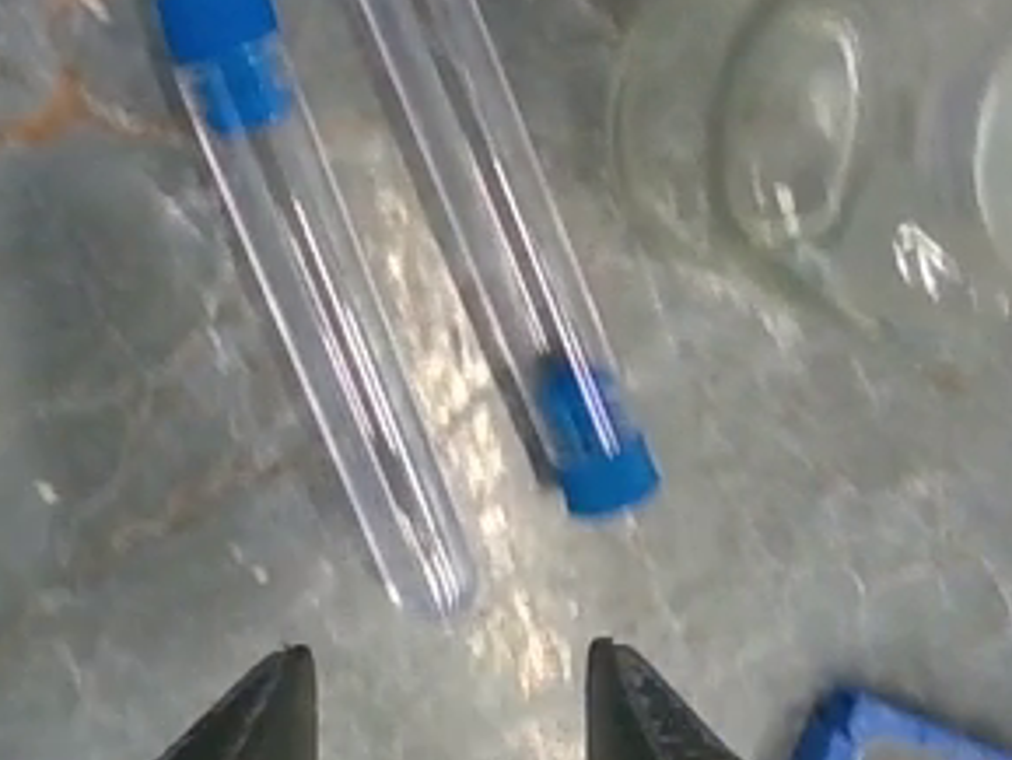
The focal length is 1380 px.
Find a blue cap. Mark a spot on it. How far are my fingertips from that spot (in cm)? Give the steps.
Where the fingertips would meet: at (449, 681), depth ≈ 14.9 cm
Blue cap: at (215, 15), depth ≈ 15.0 cm
Forward = object depth − fingertip depth = 15.0 − 14.9 = 0.1 cm
Right of the fingertips ≈ -2.6 cm
Down from the fingertips ≈ -7.3 cm
Total distance = √(forward² + right² + down²) = √(0.1² + (-2.6)² + (-7.3)²) = 7.7 cm
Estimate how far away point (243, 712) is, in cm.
12.1
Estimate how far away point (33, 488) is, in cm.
16.9
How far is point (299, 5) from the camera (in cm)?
16.2
